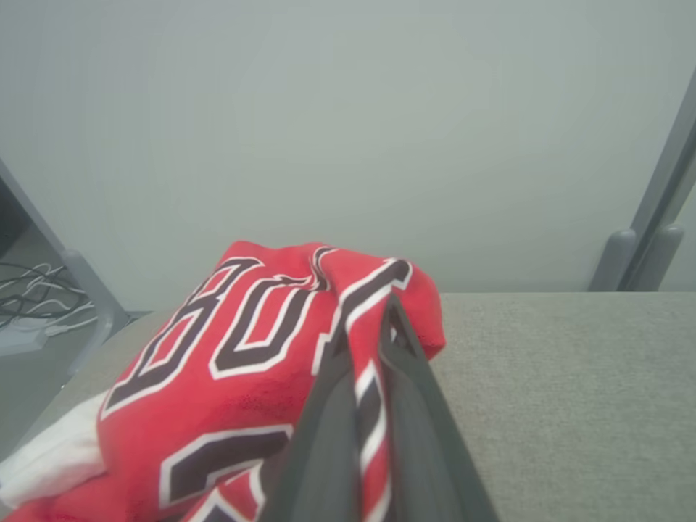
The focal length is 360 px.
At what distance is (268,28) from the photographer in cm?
41.5

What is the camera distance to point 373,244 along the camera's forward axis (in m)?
0.578

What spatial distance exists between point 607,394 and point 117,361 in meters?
0.374

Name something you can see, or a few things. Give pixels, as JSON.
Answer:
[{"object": "red garment", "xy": [206, 362]}]

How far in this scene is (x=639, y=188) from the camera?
1.527 ft

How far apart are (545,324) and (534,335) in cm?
1.6

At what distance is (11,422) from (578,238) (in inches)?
43.22

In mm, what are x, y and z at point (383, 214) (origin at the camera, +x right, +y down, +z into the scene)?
(54, -71, 544)

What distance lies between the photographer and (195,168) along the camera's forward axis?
54.0 cm

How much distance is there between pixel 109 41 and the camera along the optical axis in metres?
0.446

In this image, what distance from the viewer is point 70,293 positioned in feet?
3.239

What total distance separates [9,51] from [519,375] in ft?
2.237

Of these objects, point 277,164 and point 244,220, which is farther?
point 244,220

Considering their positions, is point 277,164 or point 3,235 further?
point 3,235

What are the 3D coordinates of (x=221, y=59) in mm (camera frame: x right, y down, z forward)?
(-150, -240, 443)

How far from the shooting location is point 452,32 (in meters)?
0.389

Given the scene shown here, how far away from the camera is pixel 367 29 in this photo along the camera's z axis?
15.77 inches

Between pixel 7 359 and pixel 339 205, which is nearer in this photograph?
pixel 339 205
